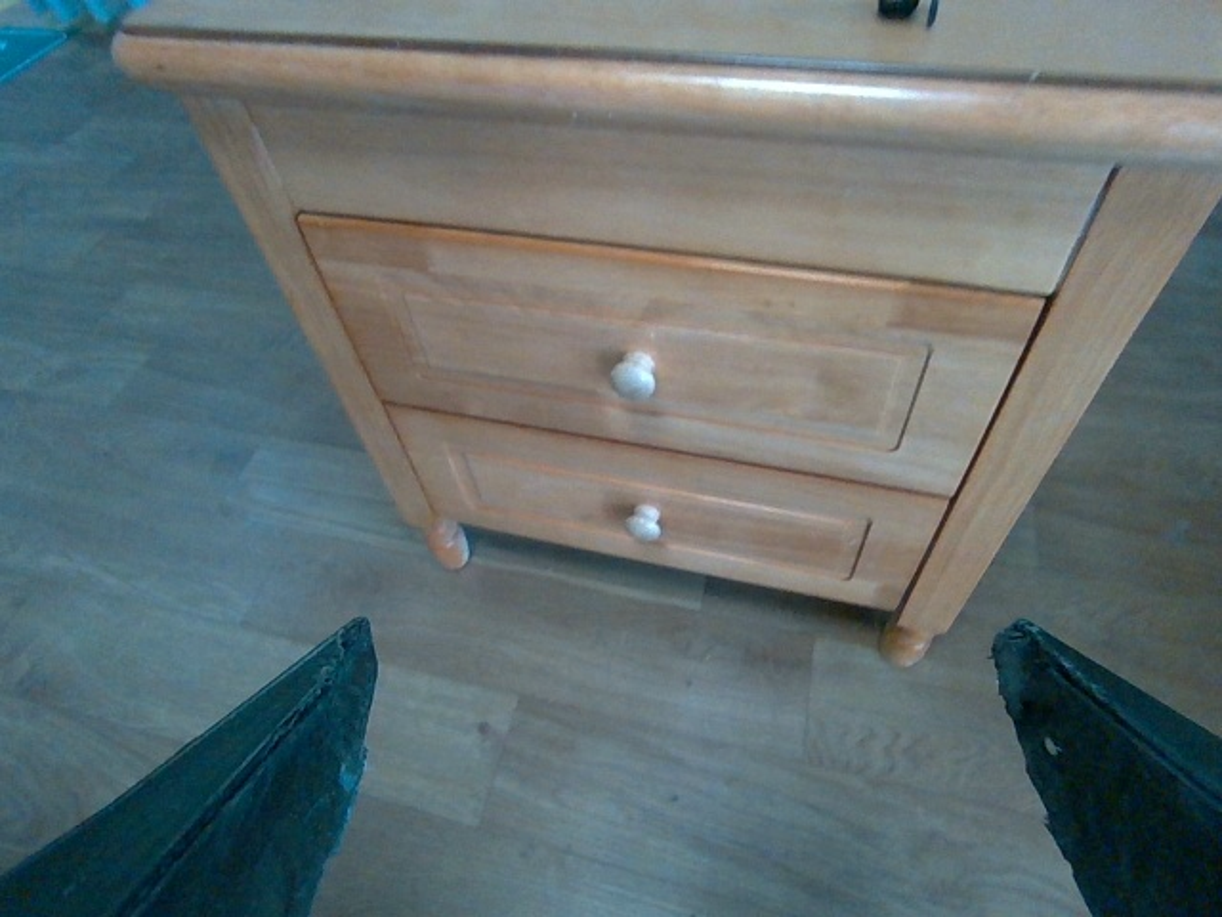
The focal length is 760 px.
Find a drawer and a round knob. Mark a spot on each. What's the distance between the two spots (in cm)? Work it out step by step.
Drawer: pixel (778, 530), depth: about 51.6 cm
Round knob: pixel (634, 383), depth: about 40.7 cm
Offset in the image plane: about 13.3 cm
Depth offset = 51.6 - 40.7 = 10.9 cm
Total distance = sqrt(offset in the image plane^2 + depth offset^2) = sqrt(13.3^2 + 10.9^2) = 17.2 cm
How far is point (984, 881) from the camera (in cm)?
54.0
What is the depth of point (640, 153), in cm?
32.1
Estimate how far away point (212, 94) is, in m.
0.350
